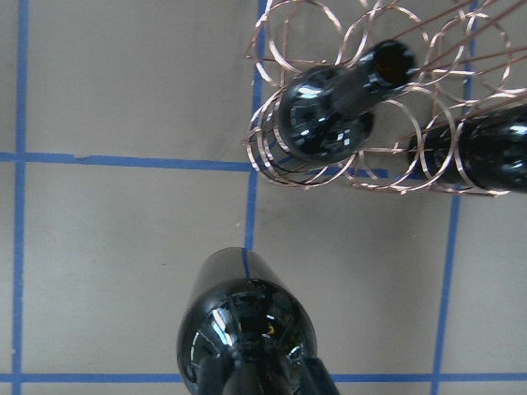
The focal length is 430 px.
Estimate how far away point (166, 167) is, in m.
0.46
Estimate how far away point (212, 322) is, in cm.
20.2
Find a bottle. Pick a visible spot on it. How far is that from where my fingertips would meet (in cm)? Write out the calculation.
Where the fingertips would meet: at (262, 384), depth ≈ 16.0 cm
Bottle: at (324, 117), depth ≈ 28.8 cm
Ahead = object depth − fingertip depth = 28.8 − 16.0 = 12.8 cm
Right of the fingertips ≈ 5.0 cm
Down from the fingertips ≈ -12.9 cm
Total distance = √(ahead² + right² + down²) = √(12.8² + 5.0² + (-12.9)²) = 18.8 cm
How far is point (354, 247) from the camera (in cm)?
48.9
